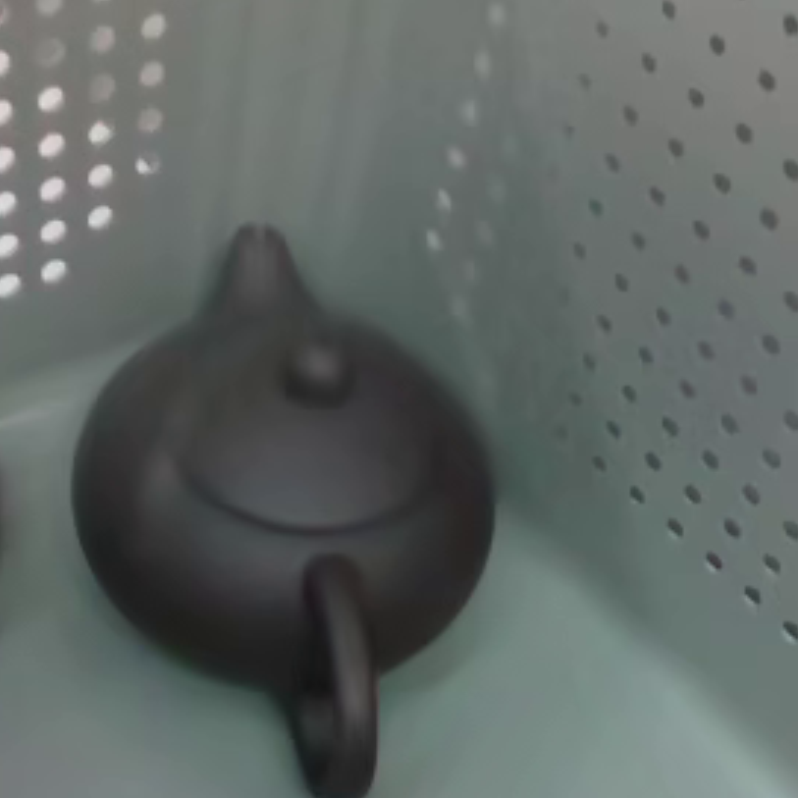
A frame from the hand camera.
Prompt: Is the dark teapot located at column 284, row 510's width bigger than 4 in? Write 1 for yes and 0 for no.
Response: 0

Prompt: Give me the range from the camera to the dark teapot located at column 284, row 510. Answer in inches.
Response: 13.0 in

